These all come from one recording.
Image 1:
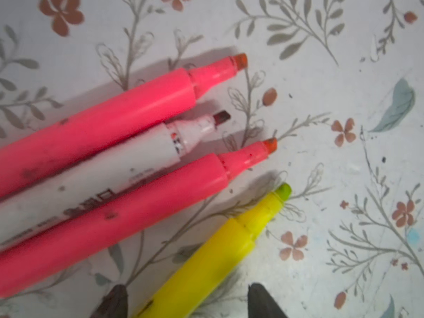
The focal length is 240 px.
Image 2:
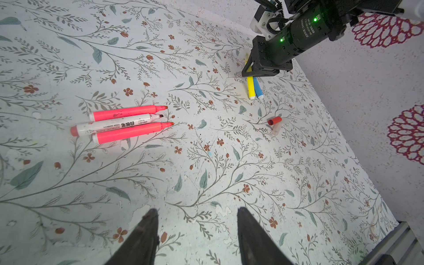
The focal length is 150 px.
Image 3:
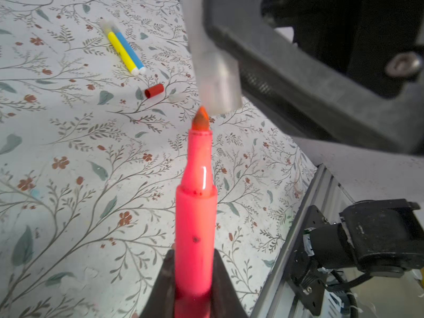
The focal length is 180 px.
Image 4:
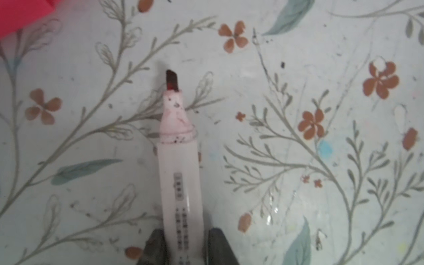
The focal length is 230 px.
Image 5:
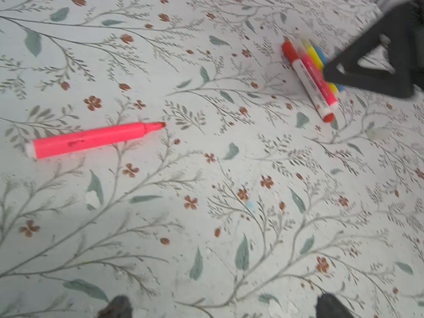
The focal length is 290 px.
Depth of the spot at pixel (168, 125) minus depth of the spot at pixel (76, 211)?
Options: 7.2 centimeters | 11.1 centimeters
7.2 centimeters

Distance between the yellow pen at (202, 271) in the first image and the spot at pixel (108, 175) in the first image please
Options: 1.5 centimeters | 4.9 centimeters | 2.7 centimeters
4.9 centimeters

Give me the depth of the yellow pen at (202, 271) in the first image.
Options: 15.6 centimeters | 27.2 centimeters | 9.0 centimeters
9.0 centimeters

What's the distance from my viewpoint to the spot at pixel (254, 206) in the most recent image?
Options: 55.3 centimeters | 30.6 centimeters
30.6 centimeters

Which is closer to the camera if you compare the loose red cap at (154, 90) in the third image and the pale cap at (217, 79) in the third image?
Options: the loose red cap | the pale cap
the pale cap

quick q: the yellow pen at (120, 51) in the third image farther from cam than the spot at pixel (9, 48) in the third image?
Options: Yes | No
Yes

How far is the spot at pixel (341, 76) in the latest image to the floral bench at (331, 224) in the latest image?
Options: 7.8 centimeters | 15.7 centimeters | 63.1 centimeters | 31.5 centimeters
15.7 centimeters

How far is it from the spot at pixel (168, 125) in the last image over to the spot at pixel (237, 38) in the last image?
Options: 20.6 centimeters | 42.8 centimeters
20.6 centimeters

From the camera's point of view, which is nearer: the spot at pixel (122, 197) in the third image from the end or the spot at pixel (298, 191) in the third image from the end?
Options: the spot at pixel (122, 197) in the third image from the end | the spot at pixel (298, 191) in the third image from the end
the spot at pixel (122, 197) in the third image from the end

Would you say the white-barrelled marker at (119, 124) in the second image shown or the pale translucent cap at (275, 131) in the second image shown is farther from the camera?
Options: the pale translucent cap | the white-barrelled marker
the pale translucent cap

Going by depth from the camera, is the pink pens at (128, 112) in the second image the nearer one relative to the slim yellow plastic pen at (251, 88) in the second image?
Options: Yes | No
Yes

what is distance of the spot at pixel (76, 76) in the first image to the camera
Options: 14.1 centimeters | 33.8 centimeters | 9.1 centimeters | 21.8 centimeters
9.1 centimeters

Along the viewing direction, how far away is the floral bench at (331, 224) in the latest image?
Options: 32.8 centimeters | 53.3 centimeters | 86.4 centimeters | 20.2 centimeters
32.8 centimeters

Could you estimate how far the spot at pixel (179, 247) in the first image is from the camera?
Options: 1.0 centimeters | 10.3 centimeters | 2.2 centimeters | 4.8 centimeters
10.3 centimeters

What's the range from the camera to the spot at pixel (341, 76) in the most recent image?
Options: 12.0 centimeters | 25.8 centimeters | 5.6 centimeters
25.8 centimeters

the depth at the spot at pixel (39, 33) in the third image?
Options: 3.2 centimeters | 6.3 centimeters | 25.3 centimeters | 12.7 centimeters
25.3 centimeters

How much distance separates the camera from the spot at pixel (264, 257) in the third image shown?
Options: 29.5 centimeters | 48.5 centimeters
29.5 centimeters

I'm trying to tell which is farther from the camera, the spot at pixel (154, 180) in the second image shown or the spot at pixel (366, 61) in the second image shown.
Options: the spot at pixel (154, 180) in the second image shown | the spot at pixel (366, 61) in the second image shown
the spot at pixel (366, 61) in the second image shown

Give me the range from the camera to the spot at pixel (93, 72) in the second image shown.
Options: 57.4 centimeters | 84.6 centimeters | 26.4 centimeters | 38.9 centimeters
26.4 centimeters

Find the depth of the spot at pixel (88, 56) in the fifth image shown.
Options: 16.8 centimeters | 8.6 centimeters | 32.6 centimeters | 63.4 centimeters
32.6 centimeters

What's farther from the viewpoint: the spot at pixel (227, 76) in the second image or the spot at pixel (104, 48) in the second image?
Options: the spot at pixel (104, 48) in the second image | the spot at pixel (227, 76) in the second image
the spot at pixel (227, 76) in the second image

